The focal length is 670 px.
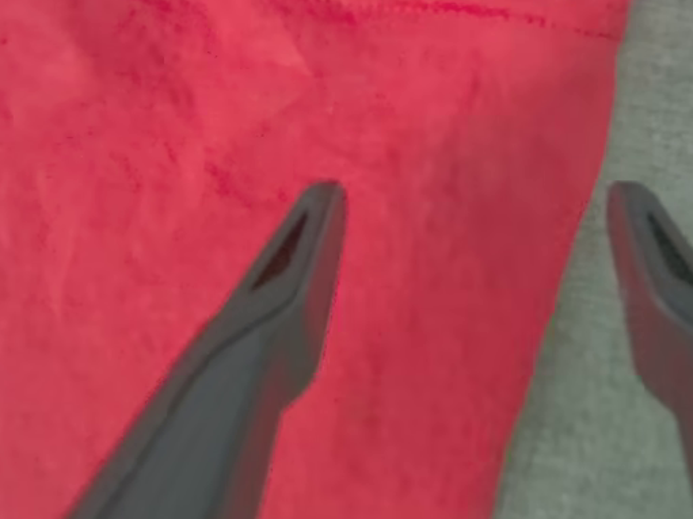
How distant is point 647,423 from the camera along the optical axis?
0.130 m

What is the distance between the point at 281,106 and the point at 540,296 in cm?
6.9

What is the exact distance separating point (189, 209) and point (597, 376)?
9.5 cm

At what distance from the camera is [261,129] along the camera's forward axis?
0.150 meters

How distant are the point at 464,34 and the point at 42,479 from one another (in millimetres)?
132

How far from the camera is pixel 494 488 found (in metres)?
0.140

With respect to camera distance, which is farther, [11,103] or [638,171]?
[11,103]

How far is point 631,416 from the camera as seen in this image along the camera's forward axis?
0.428 feet

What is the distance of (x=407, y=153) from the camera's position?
0.443 ft

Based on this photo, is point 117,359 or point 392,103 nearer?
point 392,103

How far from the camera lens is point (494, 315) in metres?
0.136

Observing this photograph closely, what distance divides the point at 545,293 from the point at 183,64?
9.5 cm

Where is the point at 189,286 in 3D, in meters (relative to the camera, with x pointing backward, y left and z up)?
(-0.155, 0.034, -0.005)

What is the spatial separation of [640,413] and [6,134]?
0.508 feet

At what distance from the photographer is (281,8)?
0.142m

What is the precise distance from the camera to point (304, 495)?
0.150 m

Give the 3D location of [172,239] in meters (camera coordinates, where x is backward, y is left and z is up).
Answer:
(-0.157, 0.038, 0.005)

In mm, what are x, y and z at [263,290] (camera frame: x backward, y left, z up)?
(-87, 10, -4)

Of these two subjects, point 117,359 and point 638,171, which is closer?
point 638,171

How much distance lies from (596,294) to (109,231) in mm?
108

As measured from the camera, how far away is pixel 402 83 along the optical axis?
13.4 centimetres
